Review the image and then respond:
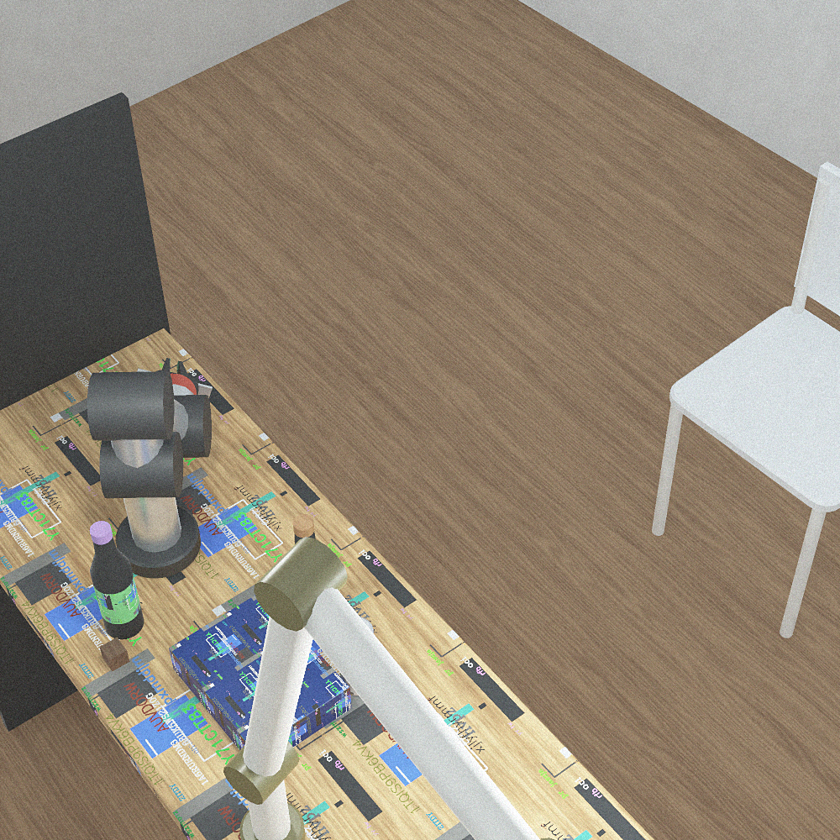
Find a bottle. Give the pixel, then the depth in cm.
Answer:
[114, 585], 231.2 cm

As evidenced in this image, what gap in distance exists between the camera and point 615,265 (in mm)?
4265

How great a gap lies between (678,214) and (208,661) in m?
2.51

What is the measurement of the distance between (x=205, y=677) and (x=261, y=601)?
69.5cm

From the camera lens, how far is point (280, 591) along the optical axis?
5.246 ft

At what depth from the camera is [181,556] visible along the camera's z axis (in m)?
2.47

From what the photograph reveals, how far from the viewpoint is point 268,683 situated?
1790 mm

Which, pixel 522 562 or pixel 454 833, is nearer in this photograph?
pixel 454 833

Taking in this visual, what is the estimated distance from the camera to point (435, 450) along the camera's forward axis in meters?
3.82

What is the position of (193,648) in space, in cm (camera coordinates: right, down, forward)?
(-33.4, 33.6, 232.8)

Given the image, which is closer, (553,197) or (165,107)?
(553,197)

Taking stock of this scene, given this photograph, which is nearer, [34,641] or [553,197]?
[34,641]

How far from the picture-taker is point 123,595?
2.34 meters

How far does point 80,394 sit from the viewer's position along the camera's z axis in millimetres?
2763

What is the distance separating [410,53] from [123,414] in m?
2.95

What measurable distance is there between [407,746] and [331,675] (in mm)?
692

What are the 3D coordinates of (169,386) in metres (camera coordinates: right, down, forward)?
(-0.367, -0.049, 2.311)

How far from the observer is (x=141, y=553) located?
2.48 m
